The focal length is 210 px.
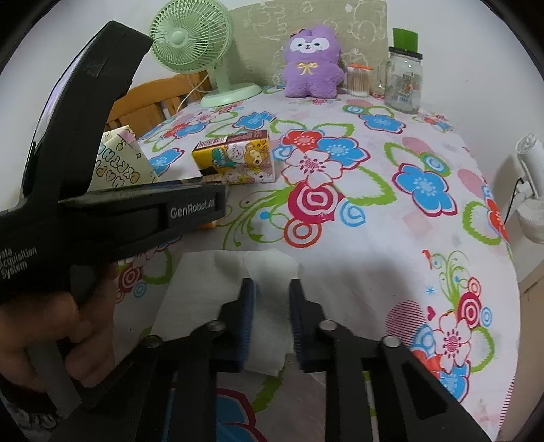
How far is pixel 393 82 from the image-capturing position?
28.1 cm

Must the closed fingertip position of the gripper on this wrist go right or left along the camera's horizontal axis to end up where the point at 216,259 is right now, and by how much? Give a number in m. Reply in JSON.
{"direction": "left", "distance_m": 0.038}

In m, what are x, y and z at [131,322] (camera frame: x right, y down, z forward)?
(-0.113, 0.073, 0.132)

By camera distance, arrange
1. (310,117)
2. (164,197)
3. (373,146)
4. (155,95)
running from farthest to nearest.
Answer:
(155,95) → (310,117) → (373,146) → (164,197)

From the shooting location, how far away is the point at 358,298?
12.3 centimetres

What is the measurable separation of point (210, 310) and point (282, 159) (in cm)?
18.2

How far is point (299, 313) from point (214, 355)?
0.139ft

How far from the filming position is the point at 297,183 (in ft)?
0.66

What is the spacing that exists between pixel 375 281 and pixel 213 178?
176 millimetres

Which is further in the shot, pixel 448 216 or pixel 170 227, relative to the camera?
pixel 448 216

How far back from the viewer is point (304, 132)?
27.2 centimetres

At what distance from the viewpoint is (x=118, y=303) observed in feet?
0.47

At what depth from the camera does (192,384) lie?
0.05 metres

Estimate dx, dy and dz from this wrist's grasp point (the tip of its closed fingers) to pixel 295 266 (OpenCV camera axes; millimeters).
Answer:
(16, -14, 10)

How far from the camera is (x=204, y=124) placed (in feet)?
1.19

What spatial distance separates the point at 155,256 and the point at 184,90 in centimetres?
70.5

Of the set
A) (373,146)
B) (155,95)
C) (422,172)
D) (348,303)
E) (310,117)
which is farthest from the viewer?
(155,95)

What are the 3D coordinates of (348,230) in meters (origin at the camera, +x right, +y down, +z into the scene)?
(0.062, -0.002, 0.158)

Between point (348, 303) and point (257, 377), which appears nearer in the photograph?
point (257, 377)

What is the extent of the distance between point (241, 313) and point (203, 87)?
2.417 feet

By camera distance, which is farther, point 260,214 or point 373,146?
point 373,146

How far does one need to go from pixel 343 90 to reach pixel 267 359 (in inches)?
20.87

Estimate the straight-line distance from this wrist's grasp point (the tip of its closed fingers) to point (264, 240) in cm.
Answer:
4.7

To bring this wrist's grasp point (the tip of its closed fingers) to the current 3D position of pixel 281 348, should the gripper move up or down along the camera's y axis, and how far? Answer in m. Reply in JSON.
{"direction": "down", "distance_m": 0.031}

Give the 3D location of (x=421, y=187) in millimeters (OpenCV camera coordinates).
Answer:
(160, -48, 176)

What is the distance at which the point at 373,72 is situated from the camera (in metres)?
0.30

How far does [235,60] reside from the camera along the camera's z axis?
47.9 centimetres
